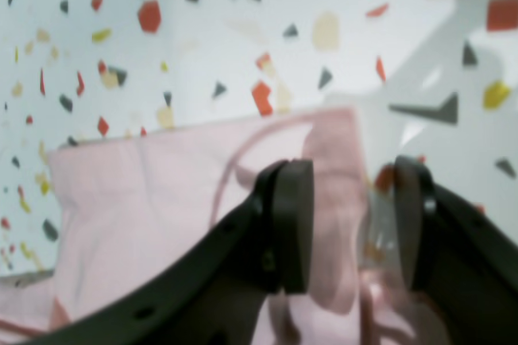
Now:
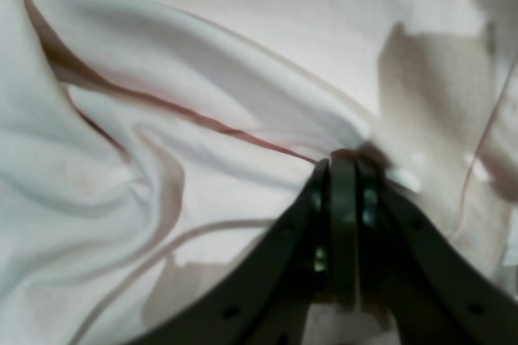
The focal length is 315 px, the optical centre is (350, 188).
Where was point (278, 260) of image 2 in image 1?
on the gripper
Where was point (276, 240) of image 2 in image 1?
on the gripper
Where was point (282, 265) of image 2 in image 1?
on the gripper
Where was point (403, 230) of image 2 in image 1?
on the gripper
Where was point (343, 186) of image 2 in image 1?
moved
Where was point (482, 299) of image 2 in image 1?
on the gripper
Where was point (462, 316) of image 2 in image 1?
on the gripper
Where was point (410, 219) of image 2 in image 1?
on the gripper
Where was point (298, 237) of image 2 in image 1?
on the gripper
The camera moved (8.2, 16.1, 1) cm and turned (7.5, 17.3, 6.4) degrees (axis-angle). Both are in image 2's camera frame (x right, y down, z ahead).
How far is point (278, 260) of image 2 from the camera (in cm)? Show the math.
In image 1: it moves with the camera, so can't triangulate
Estimated depth ≈ 7.1 cm
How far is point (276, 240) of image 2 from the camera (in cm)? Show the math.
In image 1: it moves with the camera, so can't triangulate
Estimated depth ≈ 7.8 cm
